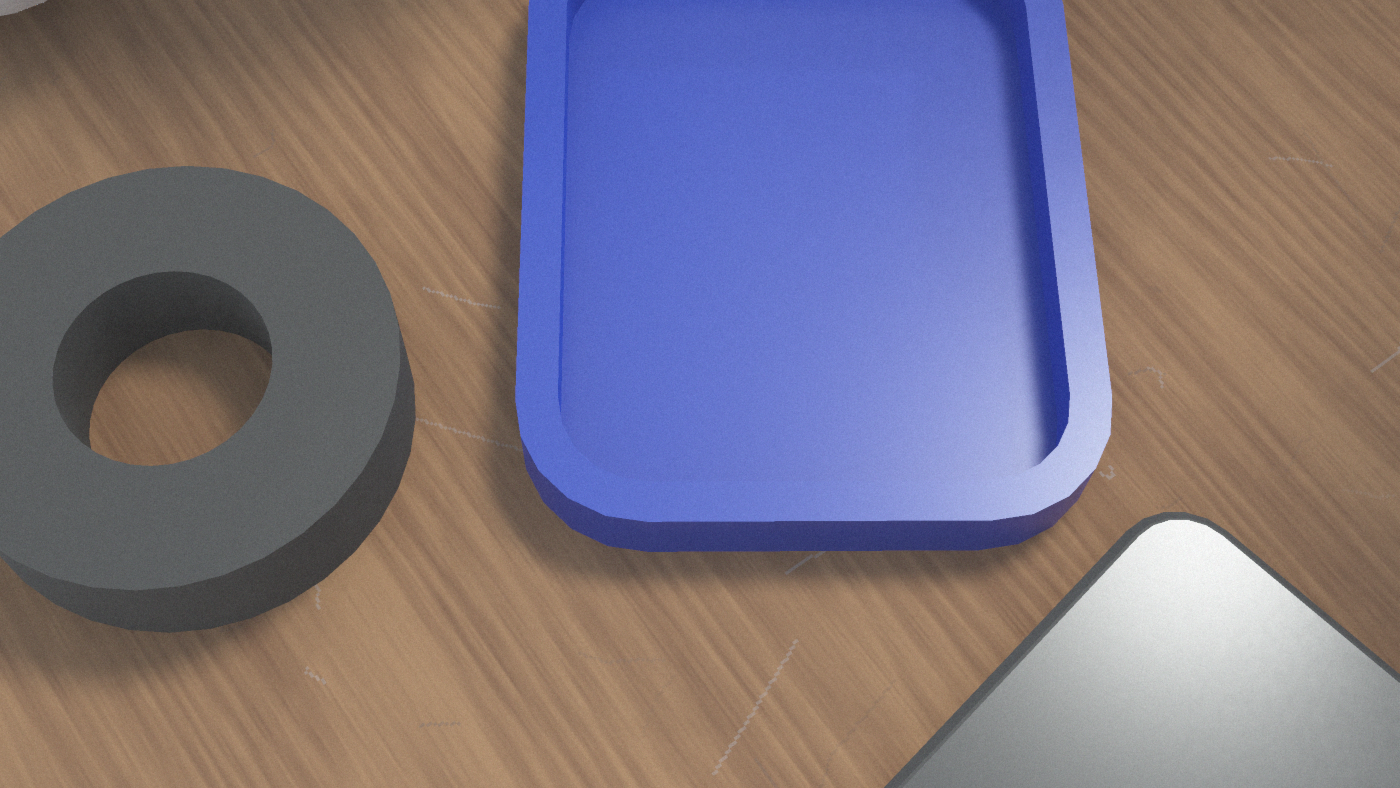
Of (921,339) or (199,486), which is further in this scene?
(921,339)

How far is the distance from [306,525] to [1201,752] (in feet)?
0.429

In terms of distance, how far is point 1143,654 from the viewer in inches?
10.21

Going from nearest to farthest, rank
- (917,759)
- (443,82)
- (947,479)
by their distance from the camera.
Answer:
(917,759), (947,479), (443,82)

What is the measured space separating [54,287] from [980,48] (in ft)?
0.518

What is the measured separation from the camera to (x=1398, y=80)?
12.37 inches

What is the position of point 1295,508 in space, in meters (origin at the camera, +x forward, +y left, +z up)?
(0.279, -0.093, -0.018)

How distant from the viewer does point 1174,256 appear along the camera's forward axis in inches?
11.72

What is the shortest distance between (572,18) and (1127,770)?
0.155 m

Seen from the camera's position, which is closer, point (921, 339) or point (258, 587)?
point (258, 587)

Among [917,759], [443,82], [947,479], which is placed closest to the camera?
[917,759]

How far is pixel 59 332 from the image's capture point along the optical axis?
0.872 feet

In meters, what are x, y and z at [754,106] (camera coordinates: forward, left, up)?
(0.305, -0.009, 0.049)

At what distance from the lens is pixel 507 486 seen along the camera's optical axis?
277 mm

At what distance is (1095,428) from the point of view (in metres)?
0.270

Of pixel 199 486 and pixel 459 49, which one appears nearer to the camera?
pixel 199 486

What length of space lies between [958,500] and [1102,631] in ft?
0.092

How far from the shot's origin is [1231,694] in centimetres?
25.7

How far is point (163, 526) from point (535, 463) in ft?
0.176

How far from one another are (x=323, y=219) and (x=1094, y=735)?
0.453 feet

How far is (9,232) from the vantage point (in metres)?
0.273

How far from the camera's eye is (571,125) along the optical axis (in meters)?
0.303

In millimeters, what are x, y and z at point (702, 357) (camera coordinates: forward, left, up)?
(284, 0, 6)
